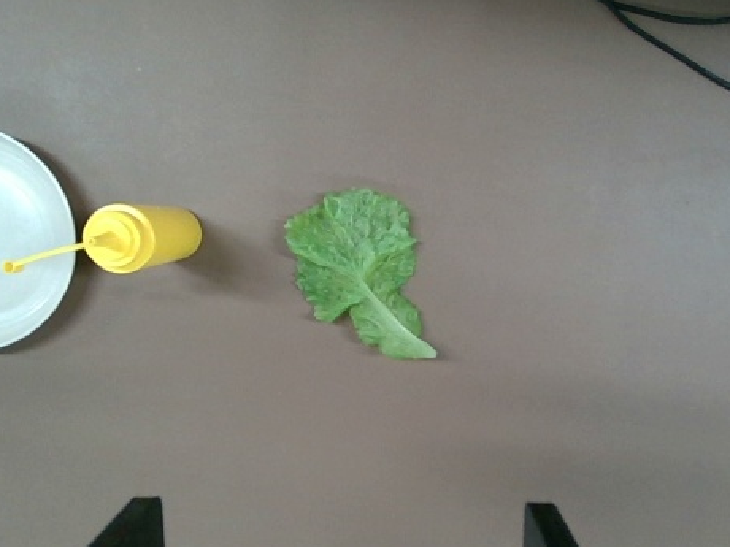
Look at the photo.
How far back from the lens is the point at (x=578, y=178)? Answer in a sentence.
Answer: In this image, the depth of the point at (x=578, y=178) is roughly 55.9 cm.
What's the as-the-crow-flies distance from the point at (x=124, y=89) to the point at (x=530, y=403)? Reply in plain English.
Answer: Straight-line distance, the point at (x=124, y=89) to the point at (x=530, y=403): 46.9 cm.
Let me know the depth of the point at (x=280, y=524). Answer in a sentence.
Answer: The camera is separated from the point at (x=280, y=524) by 58.7 cm.
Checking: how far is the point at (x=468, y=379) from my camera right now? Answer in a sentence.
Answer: The z-distance from the camera to the point at (x=468, y=379) is 57.5 cm.
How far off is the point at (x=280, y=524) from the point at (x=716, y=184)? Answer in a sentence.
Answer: The vector from the point at (x=716, y=184) to the point at (x=280, y=524) has a length of 52.3 cm.
